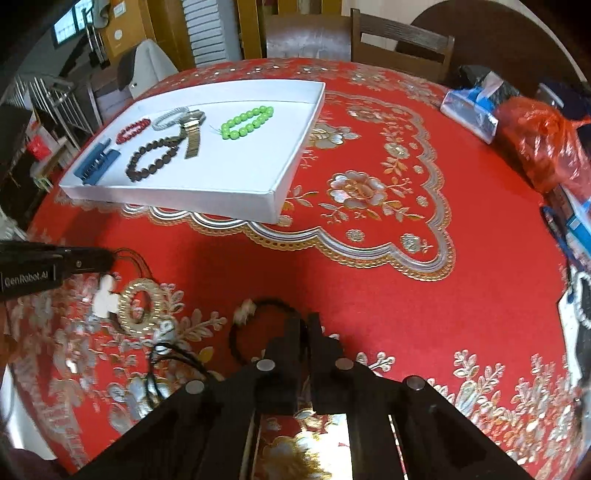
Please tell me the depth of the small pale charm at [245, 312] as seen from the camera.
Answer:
About 13.3 cm.
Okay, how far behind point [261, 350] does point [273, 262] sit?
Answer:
About 2.4 cm.
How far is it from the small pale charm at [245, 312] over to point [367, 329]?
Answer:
About 7.4 cm.
